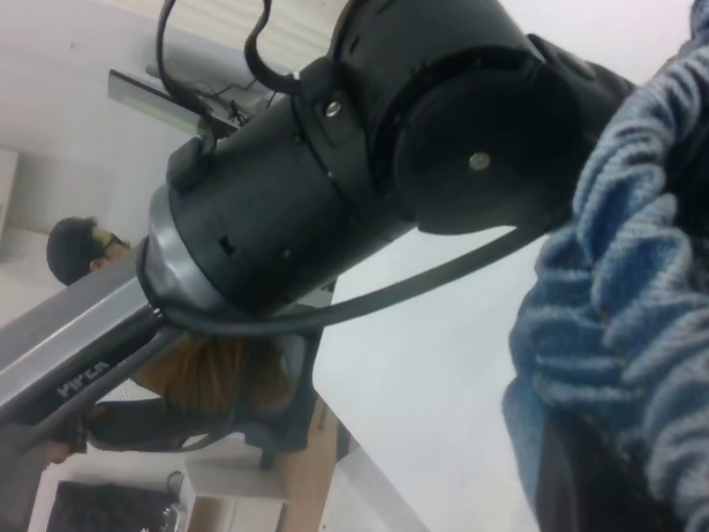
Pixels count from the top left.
Compared with the spot at <376, 274>, is the spot at <422, 441> farther from the camera? Return a boolean.
Answer: false
Is the spot at <416, 391> more distant from the camera than 900 millimeters? Return a boolean.
Answer: false
Which one is closer up, the spot at <362, 276> or the spot at <518, 497>? Use a full sentence.
Answer: Between the spot at <362, 276> and the spot at <518, 497>, the one that comes first in depth is the spot at <518, 497>.
Compute the depth of the spot at <450, 417> in camera coordinates. Use a full sentence.
Answer: The camera's distance to the spot at <450, 417> comes out to 612 millimeters.
What depth would a depth sensor at the camera report for the spot at <497, 352>? Use a full sentence.
Answer: Measured from the camera, the spot at <497, 352> is 561 millimeters away.
How far do you reckon the spot at <450, 417> is from the spot at <416, 391>? Use a full sentence.
Answer: As the crow flies, the spot at <450, 417> to the spot at <416, 391> is 67 millimeters.
Distance, the spot at <518, 497> to the spot at <422, 441>? Use a full sentence.
Answer: The segment joining the spot at <518, 497> and the spot at <422, 441> has a length of 151 millimeters.
